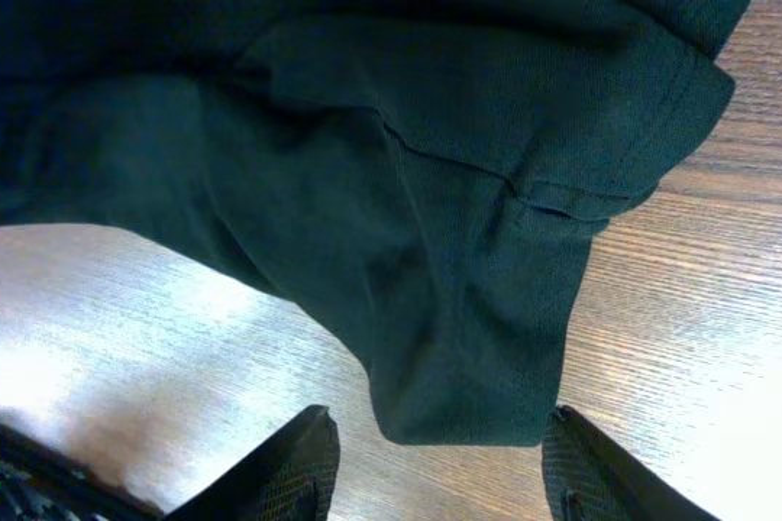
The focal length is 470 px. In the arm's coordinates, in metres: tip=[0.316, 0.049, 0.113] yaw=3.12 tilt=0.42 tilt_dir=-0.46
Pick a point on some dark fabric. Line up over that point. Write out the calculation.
Dark fabric: pixel (385, 154)
Spot straight below the gripper: (538, 284)
Error right in the picture: about -0.067 m
Error up in the picture: about 0.051 m
Picture right, in the arm's axes = (cos(yaw), sin(yaw)) = (cos(3.12), sin(3.12)) = (-1.000, 0.022)
Picture up, in the arm's axes = (-sin(yaw), cos(yaw)) = (-0.022, -1.000)
Move = error right * picture right + error up * picture up = -0.067 * (-1.000, 0.022) + 0.051 * (-0.022, -1.000) = (0.066, -0.052) m
Goal = tip + move = (0.316, 0.049) + (0.066, -0.052) = (0.382, -0.003) m
Distance to move = sqrt(0.066^2 + (-0.052)^2) = 0.084 m
Lined up before moving (within 0.02 m)? 0.084 >= 0.02, so no
